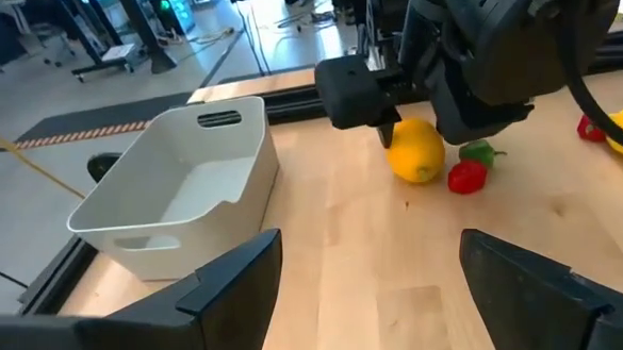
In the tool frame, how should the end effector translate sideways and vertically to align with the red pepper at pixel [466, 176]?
right 10.6 centimetres / down 4.3 centimetres
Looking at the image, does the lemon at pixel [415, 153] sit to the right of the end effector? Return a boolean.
true
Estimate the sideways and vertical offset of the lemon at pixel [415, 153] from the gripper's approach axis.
right 5.8 centimetres / down 2.4 centimetres
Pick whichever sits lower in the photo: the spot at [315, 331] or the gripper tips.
the spot at [315, 331]
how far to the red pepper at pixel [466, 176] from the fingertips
24.3 centimetres
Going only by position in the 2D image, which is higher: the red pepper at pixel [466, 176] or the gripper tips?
the red pepper at pixel [466, 176]
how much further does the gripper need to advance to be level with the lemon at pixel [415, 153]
22.6 centimetres
